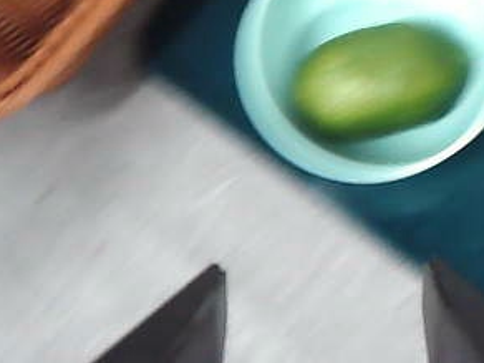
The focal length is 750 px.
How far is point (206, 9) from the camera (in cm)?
41.5
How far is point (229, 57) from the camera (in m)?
0.406
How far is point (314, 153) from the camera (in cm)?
33.4
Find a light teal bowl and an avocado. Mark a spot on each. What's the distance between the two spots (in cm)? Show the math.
Light teal bowl: pixel (277, 87), depth ≈ 36.0 cm
Avocado: pixel (377, 80), depth ≈ 33.5 cm
Gap across the image ≈ 4.6 cm
Depth gap = 36.0 - 33.5 = 2.5 cm
Distance = sqrt(gap across the image^2 + depth gap^2) = sqrt(4.6^2 + 2.5^2) = 5.2 cm
